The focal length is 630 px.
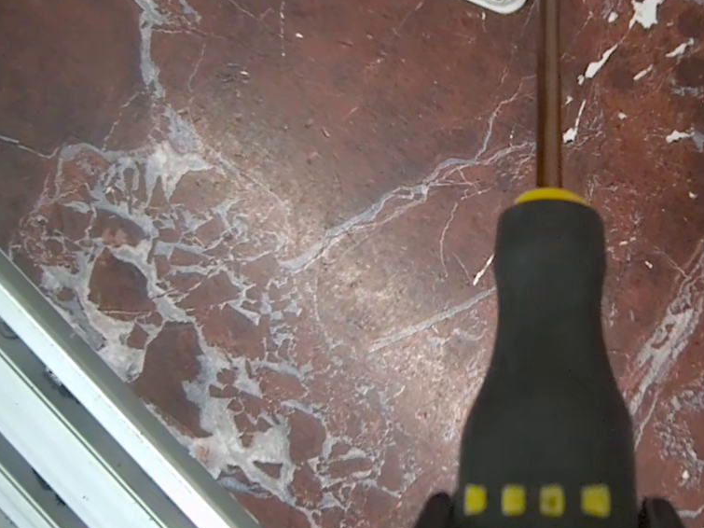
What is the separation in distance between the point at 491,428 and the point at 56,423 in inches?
9.44

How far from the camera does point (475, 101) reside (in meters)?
0.211

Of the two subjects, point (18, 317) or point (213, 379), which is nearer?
point (213, 379)

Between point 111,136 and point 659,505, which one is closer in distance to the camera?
point 659,505

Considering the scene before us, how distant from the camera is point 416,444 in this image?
9.35 inches

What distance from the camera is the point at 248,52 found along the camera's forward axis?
9.34 inches

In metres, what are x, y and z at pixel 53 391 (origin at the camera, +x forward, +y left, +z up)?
(0.287, 0.104, -0.041)

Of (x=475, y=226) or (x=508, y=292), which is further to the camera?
(x=475, y=226)

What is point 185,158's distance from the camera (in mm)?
252

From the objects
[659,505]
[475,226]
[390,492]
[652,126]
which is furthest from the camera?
[390,492]

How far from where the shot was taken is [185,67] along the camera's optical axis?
0.809ft

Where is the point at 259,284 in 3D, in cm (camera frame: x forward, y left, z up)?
(24.9, 2.9, -0.5)

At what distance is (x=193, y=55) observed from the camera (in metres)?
0.245

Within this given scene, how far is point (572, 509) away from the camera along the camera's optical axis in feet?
0.233

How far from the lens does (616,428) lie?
0.247 ft

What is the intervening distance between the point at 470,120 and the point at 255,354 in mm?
111

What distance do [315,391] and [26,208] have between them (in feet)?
0.408

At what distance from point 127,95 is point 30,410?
0.380 feet

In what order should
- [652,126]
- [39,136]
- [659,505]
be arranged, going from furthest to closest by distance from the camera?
[39,136]
[652,126]
[659,505]

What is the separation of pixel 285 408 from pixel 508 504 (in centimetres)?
18.4

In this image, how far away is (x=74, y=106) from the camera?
264 millimetres

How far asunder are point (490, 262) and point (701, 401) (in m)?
0.085

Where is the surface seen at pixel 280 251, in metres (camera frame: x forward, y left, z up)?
(0.244, 0.023, 0.005)
